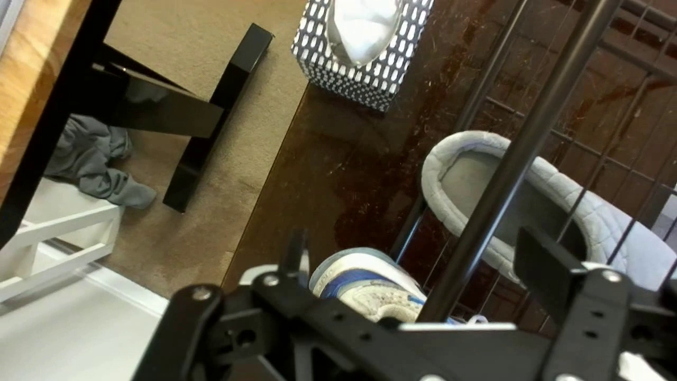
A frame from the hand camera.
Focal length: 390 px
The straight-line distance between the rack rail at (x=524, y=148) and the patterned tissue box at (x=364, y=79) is 22 centimetres.
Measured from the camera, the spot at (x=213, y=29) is 126 centimetres away.
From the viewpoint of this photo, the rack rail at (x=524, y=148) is 19 centimetres away.
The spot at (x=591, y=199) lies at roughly 31 centimetres from the camera.
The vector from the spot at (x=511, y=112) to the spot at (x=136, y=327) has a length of 125 centimetres.
